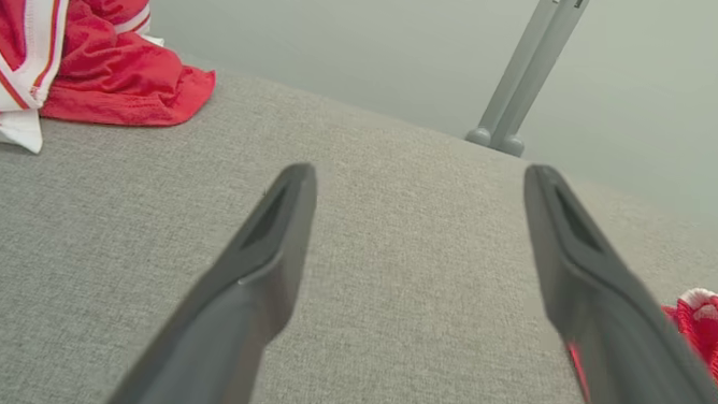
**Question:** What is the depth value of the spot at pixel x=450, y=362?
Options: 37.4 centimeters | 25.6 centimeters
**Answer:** 25.6 centimeters

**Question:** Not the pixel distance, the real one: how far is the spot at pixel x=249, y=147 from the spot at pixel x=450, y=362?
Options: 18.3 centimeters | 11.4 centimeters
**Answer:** 18.3 centimeters

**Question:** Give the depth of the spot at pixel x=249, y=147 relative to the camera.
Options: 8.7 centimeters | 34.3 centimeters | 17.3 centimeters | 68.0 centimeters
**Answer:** 34.3 centimeters

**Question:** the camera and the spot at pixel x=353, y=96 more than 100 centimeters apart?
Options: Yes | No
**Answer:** No

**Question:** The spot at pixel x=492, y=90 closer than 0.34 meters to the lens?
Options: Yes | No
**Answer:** No

